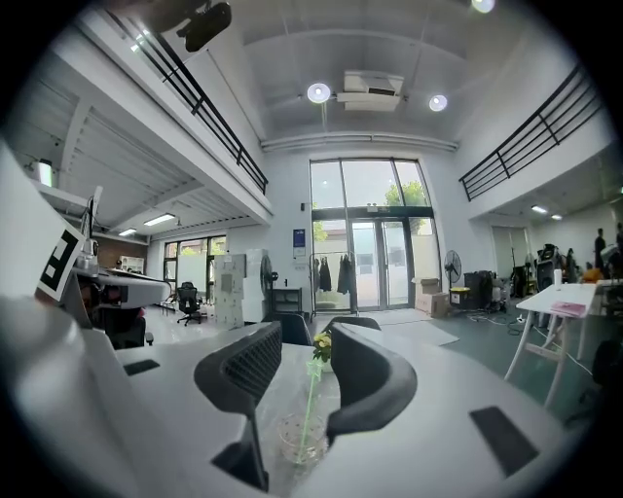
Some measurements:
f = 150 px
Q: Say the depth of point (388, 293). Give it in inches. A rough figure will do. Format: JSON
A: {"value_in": 131}
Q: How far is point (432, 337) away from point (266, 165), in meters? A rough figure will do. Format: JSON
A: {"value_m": 5.45}
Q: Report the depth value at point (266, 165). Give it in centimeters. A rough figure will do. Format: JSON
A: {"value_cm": 392}
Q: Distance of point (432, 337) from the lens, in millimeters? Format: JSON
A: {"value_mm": 1616}
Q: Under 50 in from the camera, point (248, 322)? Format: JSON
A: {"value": false}
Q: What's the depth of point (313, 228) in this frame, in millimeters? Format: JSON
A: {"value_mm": 3722}
